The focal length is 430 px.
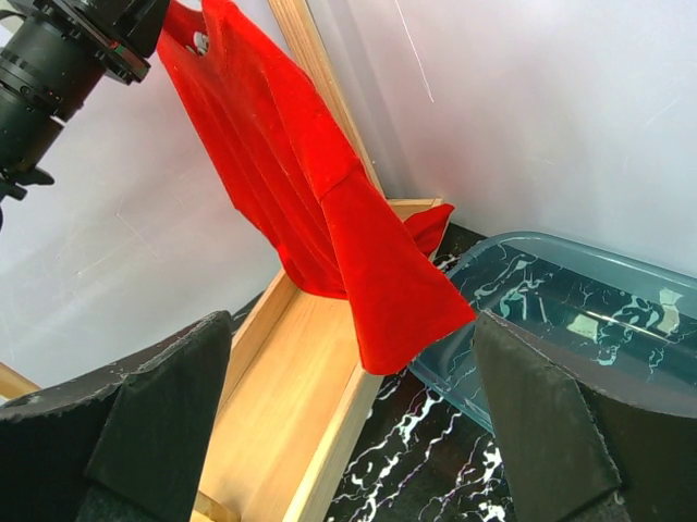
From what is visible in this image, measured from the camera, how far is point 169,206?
66.6 centimetres

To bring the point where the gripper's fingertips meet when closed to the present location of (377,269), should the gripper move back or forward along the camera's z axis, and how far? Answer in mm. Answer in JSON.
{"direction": "forward", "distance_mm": 208}

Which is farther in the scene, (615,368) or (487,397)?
(615,368)

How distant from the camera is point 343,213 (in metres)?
0.329

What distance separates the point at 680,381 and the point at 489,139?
345mm

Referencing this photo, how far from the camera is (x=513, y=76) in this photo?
0.457 metres

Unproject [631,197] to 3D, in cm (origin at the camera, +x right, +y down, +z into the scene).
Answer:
(29.3, -7.2, 44.4)

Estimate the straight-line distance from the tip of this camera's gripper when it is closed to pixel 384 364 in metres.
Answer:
0.276

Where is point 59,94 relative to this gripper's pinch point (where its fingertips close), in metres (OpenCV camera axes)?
(-0.218, -0.148, 0.166)

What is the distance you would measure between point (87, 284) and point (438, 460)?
0.555 metres

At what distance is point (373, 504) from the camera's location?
459 mm

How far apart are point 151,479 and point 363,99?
68.4cm

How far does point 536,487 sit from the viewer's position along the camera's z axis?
0.321 ft

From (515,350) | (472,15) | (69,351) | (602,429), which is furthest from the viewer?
(69,351)

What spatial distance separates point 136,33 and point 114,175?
13.45 inches

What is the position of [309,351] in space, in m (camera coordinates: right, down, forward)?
(-0.064, 0.129, 0.640)

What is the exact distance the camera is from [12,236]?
22.19 inches

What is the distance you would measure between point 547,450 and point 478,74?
0.488 m

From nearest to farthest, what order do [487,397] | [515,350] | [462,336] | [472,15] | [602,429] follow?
[602,429]
[515,350]
[487,397]
[472,15]
[462,336]

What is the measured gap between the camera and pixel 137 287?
682 mm

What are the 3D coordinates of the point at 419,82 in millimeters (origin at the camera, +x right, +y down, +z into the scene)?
(90, -247, 571)

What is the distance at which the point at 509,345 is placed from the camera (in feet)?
0.373

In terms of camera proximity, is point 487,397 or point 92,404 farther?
point 487,397

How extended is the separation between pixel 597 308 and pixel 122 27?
576 millimetres

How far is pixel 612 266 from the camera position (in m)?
0.498

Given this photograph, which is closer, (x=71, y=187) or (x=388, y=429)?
(x=388, y=429)

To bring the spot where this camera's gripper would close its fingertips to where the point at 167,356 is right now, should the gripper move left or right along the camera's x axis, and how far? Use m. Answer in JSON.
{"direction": "left", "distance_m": 0.043}
